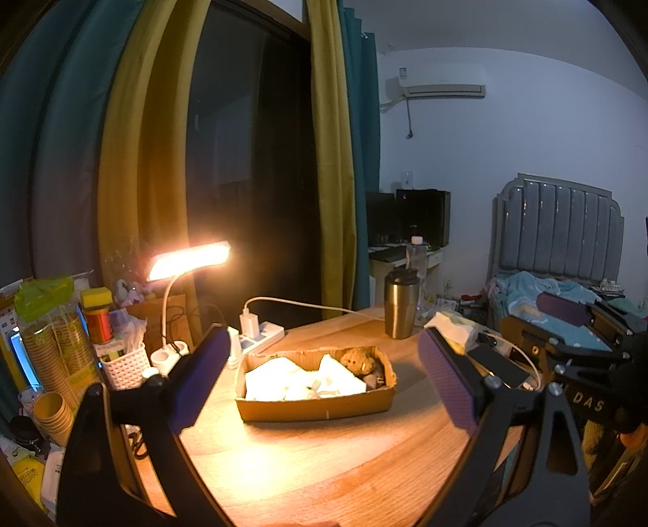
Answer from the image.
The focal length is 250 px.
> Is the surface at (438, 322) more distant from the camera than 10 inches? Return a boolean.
True
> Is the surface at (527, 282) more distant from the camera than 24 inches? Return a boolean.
True
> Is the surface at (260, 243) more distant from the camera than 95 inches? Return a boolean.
False
